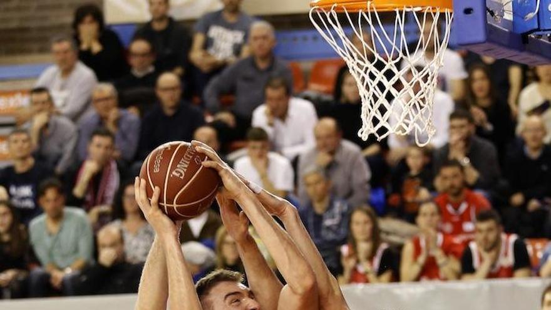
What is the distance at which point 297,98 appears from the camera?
19.5 meters

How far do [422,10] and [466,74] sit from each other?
29.0 ft

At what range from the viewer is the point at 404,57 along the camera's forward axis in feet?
32.6

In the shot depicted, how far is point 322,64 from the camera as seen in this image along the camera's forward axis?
22.0 m

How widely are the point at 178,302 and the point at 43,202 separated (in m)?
9.11

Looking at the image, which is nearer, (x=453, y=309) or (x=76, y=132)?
(x=453, y=309)

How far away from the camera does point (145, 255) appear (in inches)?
661

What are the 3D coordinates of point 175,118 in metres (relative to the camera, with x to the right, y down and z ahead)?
(-0.91, -0.34, 19.55)

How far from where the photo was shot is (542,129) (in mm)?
16984

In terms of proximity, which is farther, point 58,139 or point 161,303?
point 58,139

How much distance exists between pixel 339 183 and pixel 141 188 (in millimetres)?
8561

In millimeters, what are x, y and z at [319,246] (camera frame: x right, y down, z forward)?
(342, 708, 16656)

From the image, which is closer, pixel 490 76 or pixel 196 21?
pixel 490 76

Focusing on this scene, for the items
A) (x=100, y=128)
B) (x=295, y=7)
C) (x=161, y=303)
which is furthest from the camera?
(x=295, y=7)

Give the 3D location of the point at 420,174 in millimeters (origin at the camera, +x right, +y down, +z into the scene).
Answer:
(1181, 158, 17531)

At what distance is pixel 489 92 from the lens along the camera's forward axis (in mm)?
18234

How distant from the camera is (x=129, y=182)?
17.8 meters

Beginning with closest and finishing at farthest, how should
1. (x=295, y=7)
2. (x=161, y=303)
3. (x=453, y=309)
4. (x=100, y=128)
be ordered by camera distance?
1. (x=161, y=303)
2. (x=453, y=309)
3. (x=100, y=128)
4. (x=295, y=7)

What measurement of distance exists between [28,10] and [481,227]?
1192 centimetres

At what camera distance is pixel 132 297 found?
44.1 feet

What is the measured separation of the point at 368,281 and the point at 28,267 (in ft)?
10.9

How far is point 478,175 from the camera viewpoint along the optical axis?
56.3ft

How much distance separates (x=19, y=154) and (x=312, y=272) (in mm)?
10632
